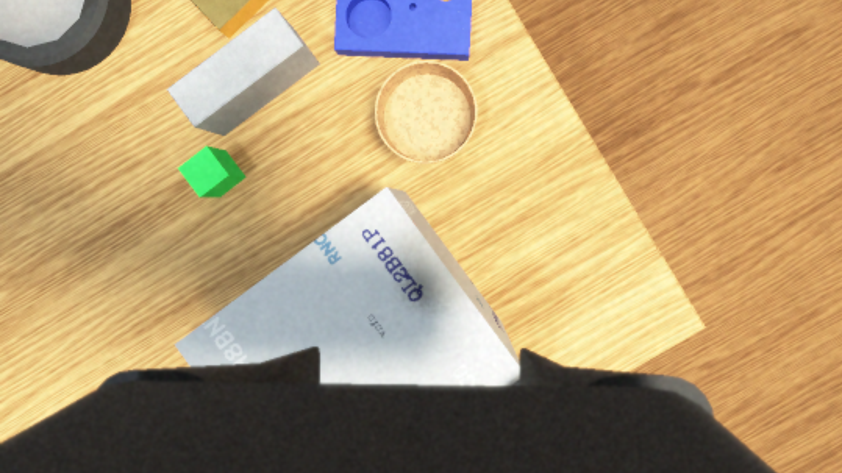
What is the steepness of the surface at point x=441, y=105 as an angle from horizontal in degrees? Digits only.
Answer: 0
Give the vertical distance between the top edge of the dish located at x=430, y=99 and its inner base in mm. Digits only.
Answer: 16
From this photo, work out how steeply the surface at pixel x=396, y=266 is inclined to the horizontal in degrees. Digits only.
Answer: 0
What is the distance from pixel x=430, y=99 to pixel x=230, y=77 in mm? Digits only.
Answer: 110
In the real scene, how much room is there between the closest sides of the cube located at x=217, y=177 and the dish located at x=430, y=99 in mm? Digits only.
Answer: 88
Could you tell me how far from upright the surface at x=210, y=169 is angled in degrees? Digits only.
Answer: 89
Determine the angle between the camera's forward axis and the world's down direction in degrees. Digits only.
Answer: 6
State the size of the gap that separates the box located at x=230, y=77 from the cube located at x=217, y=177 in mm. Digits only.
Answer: 9
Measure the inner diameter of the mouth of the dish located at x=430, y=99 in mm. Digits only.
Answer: 55
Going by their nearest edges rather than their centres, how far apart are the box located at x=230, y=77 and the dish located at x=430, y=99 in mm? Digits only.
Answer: 45
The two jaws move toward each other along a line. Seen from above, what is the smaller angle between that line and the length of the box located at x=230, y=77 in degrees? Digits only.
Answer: 36
